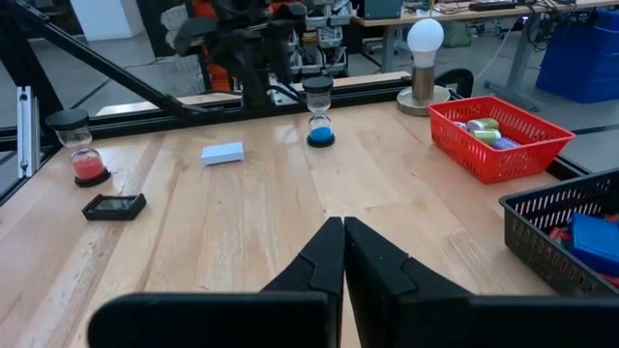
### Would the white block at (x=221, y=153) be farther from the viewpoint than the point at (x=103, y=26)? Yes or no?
no

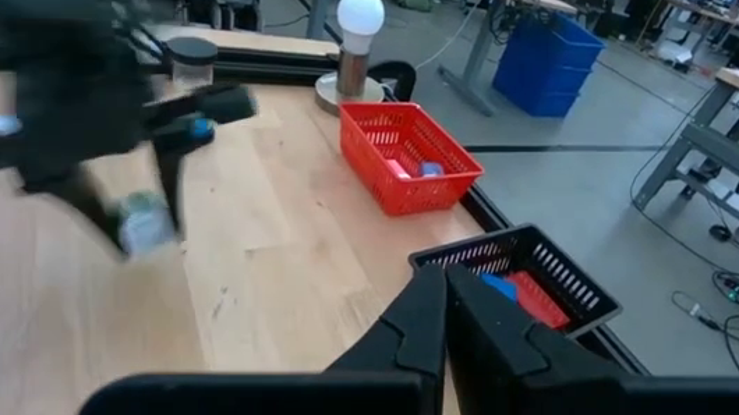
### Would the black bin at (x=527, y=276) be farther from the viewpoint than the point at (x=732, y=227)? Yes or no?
no

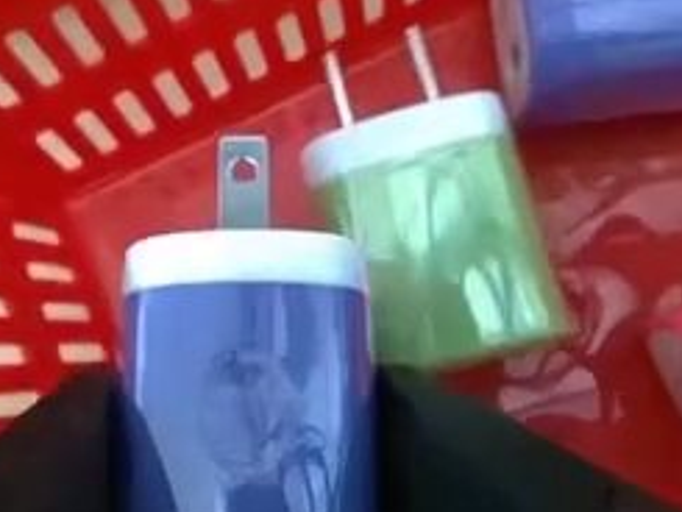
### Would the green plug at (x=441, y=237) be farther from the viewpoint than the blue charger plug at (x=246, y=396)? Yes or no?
yes

